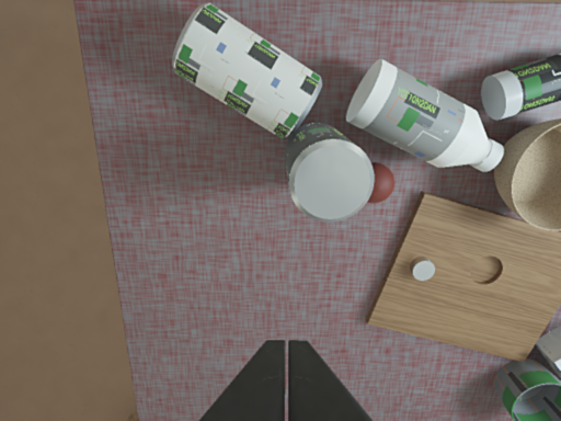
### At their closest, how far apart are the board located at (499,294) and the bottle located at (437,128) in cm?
~3.7 centimetres.

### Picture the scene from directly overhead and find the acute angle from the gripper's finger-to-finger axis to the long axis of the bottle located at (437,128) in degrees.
~26 degrees.

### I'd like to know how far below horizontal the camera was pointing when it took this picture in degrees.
~70 degrees.

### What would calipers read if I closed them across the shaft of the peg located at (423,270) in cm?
~2.5 centimetres.

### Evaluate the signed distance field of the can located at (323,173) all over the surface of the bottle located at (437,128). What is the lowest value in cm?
~1.2 centimetres.

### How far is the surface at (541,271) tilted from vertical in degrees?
~90 degrees.

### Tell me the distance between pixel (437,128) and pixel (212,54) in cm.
~20.5 centimetres.

